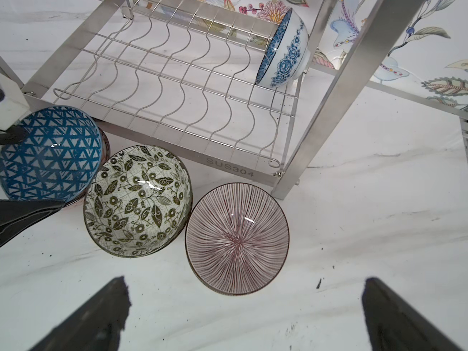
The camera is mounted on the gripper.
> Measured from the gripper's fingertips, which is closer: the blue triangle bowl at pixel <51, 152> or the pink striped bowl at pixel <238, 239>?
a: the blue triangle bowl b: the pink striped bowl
b
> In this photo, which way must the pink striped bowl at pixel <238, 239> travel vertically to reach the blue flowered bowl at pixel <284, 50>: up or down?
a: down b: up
b
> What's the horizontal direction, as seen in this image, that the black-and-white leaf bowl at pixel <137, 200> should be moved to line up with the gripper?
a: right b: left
a
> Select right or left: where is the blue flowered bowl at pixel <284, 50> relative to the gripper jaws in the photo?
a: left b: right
b
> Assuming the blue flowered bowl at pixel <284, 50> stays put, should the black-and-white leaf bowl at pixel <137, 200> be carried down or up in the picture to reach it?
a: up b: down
a
